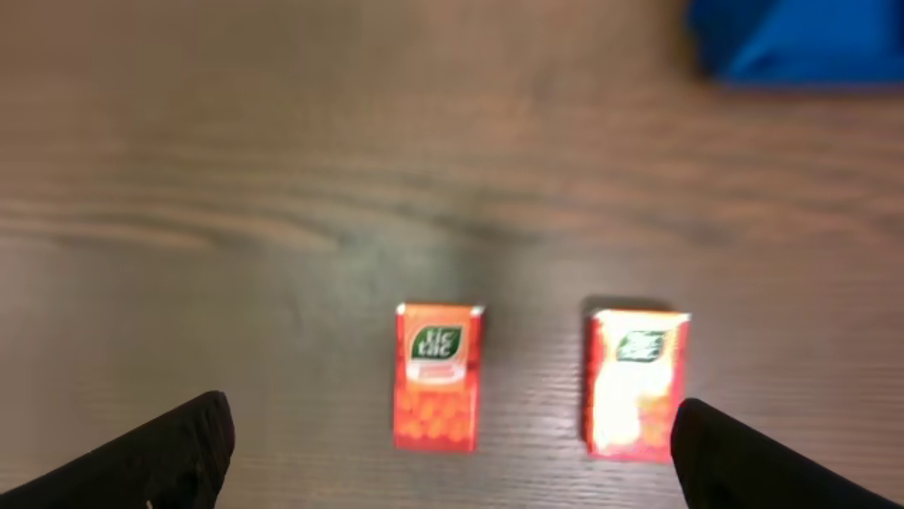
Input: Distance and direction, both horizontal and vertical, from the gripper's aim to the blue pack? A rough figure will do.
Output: right 12 centimetres, then up 7 centimetres
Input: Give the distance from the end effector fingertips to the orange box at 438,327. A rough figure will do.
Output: 10 centimetres
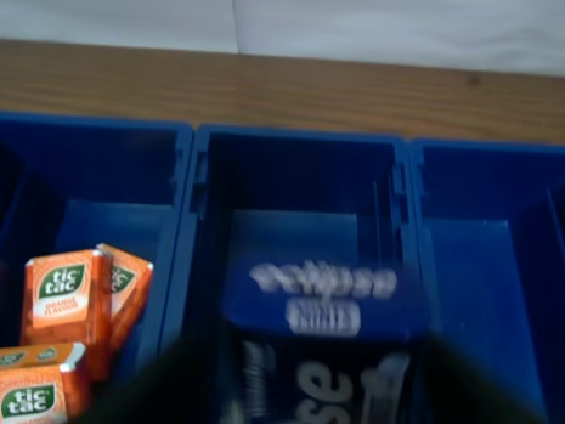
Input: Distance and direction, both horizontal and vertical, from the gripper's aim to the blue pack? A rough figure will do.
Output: right 0 centimetres, then up 2 centimetres
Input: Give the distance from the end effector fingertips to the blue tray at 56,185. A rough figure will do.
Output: 19 centimetres
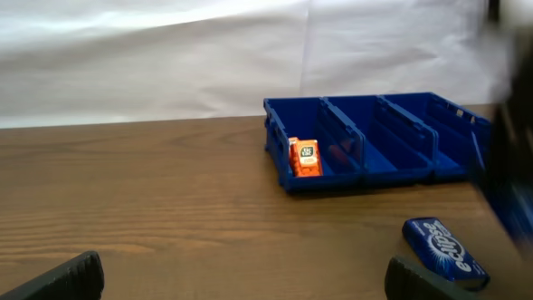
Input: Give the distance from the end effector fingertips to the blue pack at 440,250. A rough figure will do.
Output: 27 centimetres
